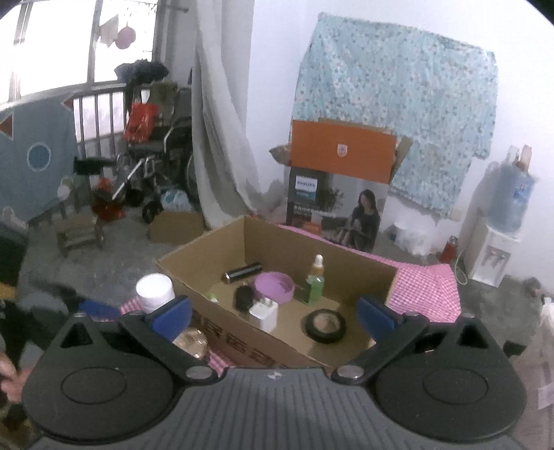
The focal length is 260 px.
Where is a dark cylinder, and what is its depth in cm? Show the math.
Location: (241, 271)
Edge pixels: (221, 279), (262, 266)
Apparent span = sqrt((262 - 221)^2 + (279 - 266)^2) = 43 px
Actual span: about 8.3 cm
Distance = focal length * actual span / apparent span = 260 * 8.3 / 43 = 50.2 cm
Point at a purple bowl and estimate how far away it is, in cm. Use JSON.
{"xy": [276, 287], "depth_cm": 46.8}
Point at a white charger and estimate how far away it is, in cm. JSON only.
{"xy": [265, 314], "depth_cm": 35.4}
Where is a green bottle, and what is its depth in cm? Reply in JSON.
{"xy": [313, 285], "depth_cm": 41.5}
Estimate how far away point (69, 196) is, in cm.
157.5
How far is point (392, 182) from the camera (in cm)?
152.5
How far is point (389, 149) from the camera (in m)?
0.877
